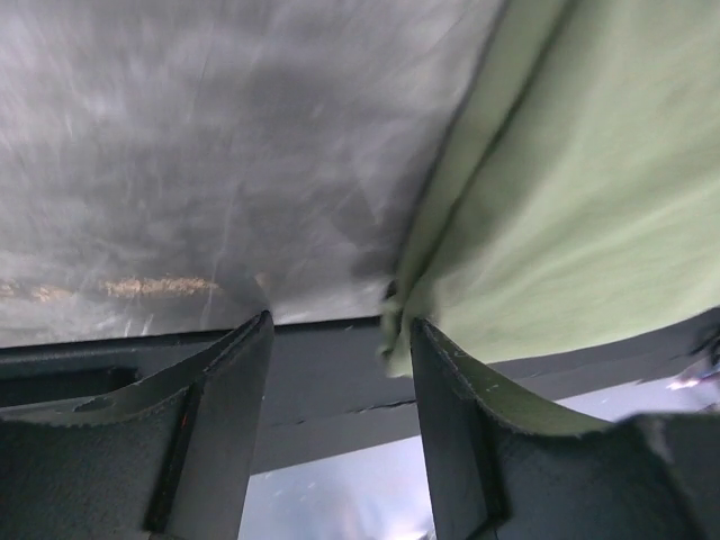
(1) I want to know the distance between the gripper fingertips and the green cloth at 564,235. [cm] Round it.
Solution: 9 centimeters.
